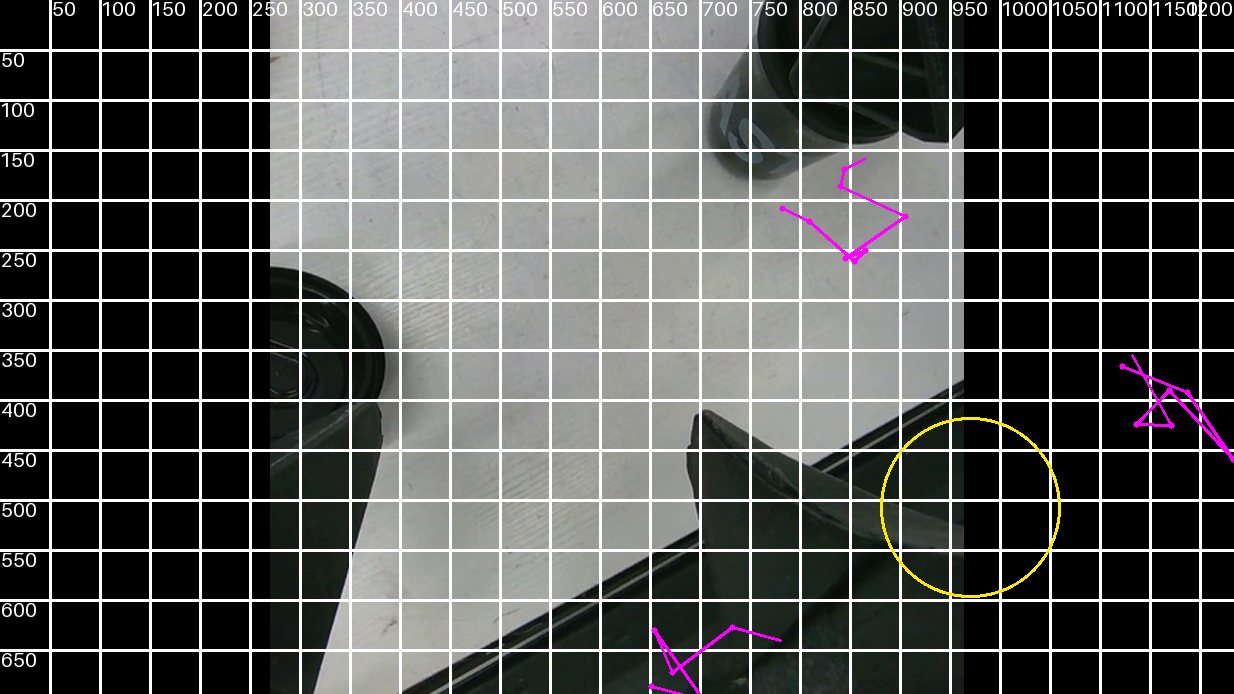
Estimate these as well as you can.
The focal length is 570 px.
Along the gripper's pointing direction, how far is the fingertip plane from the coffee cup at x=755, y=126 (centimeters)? 18.7 cm
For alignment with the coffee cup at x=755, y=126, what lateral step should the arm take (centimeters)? 10.4 cm right
